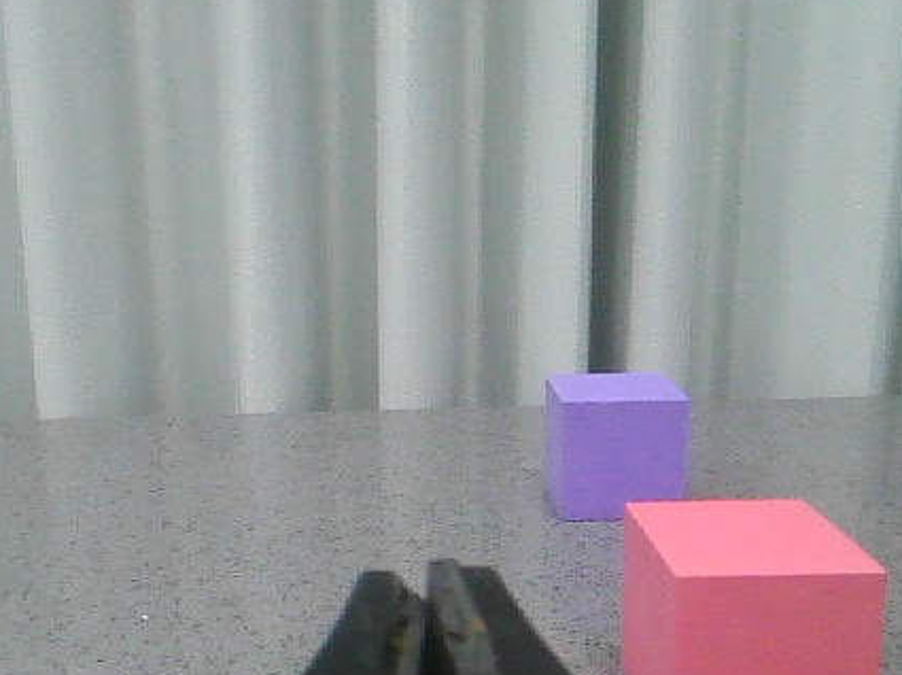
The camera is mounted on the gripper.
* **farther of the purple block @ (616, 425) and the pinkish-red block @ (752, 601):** purple block
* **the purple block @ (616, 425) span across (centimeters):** 6.7
